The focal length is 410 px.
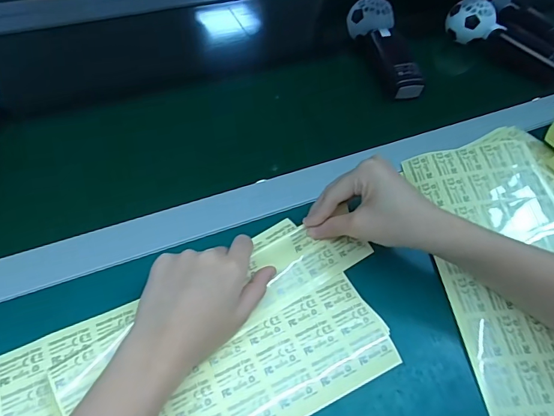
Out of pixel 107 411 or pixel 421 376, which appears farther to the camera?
pixel 421 376

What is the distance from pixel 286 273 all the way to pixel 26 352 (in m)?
0.205

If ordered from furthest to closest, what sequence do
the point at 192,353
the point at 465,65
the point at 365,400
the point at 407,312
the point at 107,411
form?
the point at 465,65, the point at 407,312, the point at 365,400, the point at 192,353, the point at 107,411

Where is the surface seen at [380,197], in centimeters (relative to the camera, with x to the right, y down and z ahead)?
(8.0, -0.9, 32.8)

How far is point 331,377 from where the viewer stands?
31.7 cm

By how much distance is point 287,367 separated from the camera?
31.7 cm

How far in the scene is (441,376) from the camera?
330mm

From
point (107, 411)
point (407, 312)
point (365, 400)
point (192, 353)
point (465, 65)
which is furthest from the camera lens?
point (465, 65)

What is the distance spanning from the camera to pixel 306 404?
0.304 meters

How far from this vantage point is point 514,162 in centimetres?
42.8

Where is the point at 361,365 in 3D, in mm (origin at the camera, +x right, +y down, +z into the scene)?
(62, 117, 323)

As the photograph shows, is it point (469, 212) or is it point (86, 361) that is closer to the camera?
point (86, 361)

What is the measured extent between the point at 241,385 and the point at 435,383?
14.5 cm

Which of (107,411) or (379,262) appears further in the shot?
(379,262)

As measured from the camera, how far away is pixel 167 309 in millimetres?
284

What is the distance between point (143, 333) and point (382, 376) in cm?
17.9

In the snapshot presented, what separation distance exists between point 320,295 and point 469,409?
130mm

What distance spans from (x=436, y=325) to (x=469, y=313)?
0.028m

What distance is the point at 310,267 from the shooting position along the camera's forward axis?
14.39 inches

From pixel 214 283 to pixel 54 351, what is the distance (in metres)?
0.128

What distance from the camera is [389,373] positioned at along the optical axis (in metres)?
0.327

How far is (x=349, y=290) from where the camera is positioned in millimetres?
360

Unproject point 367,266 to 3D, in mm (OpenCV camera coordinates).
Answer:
(80, 51, 379)
